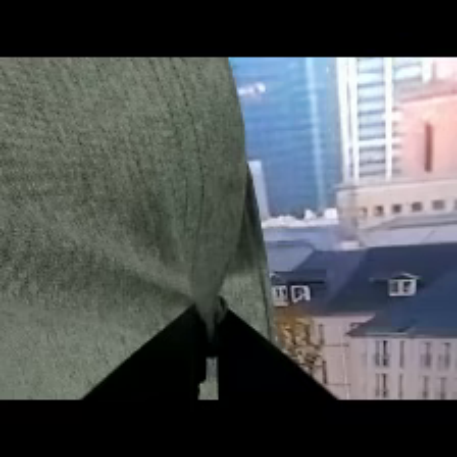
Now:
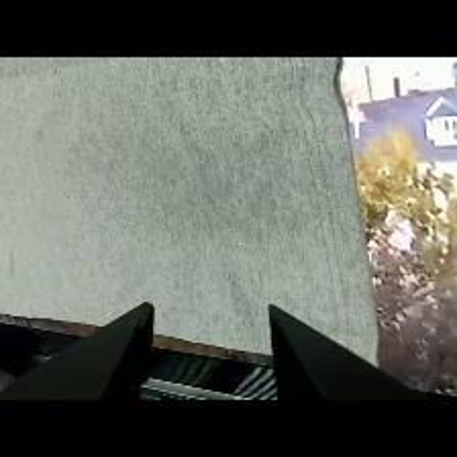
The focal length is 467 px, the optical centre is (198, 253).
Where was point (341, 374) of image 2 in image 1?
on the gripper
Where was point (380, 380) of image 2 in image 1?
on the gripper
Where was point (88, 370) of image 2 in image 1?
on the gripper
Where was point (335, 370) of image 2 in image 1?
on the gripper
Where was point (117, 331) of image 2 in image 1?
on the gripper
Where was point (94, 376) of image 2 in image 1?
on the gripper
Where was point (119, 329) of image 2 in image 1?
on the gripper
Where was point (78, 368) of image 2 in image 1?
on the gripper
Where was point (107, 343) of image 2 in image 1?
on the gripper
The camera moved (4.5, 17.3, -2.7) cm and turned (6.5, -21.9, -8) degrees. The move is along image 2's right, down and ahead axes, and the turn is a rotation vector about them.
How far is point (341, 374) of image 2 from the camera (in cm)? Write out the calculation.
Match in image 1: it moves with the camera, so can't triangulate
Depth by eye ≈ 13.3 cm
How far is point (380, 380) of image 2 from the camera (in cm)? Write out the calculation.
Match in image 1: it moves with the camera, so can't triangulate
Depth by eye ≈ 12.9 cm
